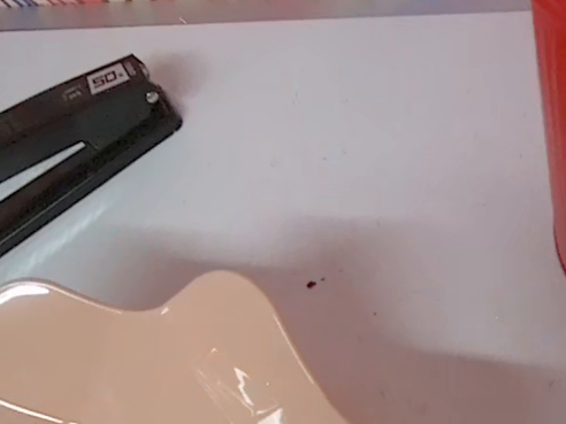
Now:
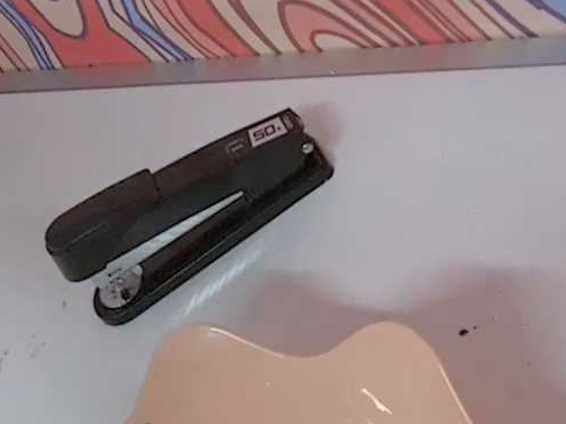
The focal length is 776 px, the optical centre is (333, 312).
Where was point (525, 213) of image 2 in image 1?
[373, 163]
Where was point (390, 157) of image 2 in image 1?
[241, 108]
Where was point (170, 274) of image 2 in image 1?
[6, 231]
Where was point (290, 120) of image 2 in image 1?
[133, 66]
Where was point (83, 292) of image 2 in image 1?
out of view
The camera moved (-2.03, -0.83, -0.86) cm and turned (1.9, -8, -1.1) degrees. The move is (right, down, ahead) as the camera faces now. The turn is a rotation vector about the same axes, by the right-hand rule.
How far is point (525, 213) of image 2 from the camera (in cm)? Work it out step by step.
Match in image 1: (373, 163)
Lens distortion: small, but non-square pixels can throw off triangulation
Depth by eye ~ 36.1 cm
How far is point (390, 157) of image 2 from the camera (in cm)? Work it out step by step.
Match in image 1: (241, 108)
Lens distortion: small, but non-square pixels can throw off triangulation
Depth by eye ~ 41.3 cm
